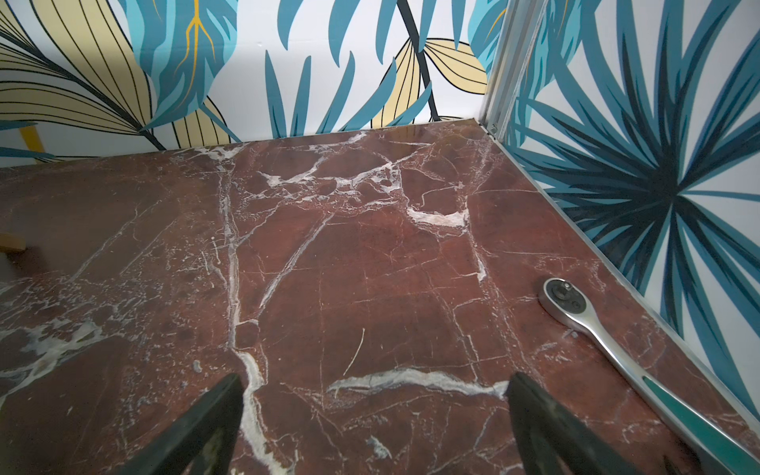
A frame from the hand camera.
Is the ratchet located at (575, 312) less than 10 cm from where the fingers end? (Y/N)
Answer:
N
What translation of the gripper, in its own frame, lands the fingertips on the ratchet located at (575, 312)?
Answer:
right 14.6 cm, then down 4.8 cm, then forward 8.9 cm
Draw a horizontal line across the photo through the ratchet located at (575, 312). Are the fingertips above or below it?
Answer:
below
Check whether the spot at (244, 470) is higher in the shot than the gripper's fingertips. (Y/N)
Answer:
N
